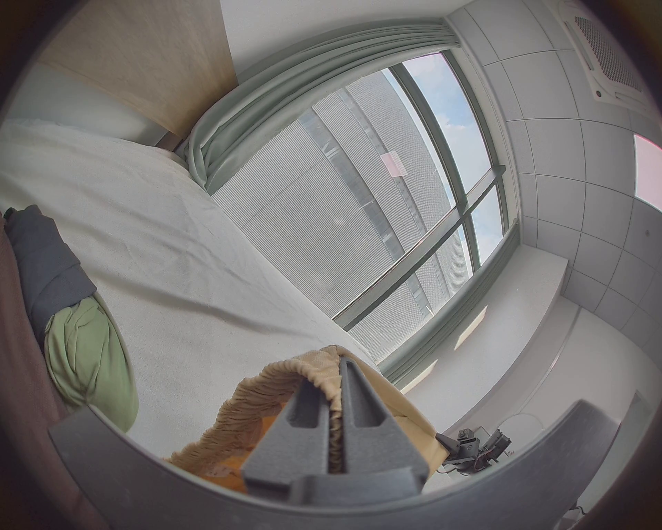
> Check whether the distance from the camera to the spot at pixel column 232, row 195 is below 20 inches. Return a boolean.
False
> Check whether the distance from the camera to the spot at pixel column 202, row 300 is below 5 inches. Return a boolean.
False
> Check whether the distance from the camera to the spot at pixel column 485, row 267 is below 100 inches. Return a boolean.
True
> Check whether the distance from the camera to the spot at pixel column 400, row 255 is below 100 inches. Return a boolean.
True
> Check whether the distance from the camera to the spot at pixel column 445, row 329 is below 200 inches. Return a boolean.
True
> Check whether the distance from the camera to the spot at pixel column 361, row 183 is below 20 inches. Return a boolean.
False
